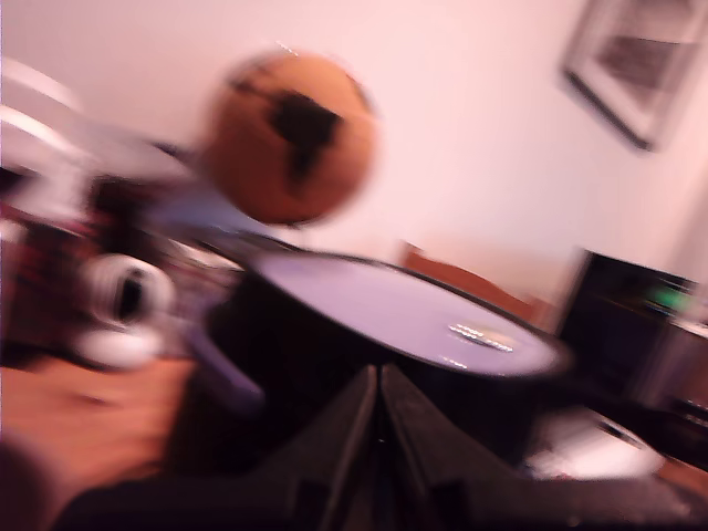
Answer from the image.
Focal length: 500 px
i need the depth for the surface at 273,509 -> 5.4 centimeters.
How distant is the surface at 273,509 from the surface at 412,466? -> 3.8 centimeters.
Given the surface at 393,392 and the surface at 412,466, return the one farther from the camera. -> The surface at 393,392.
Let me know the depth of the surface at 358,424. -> 9.8 centimeters.
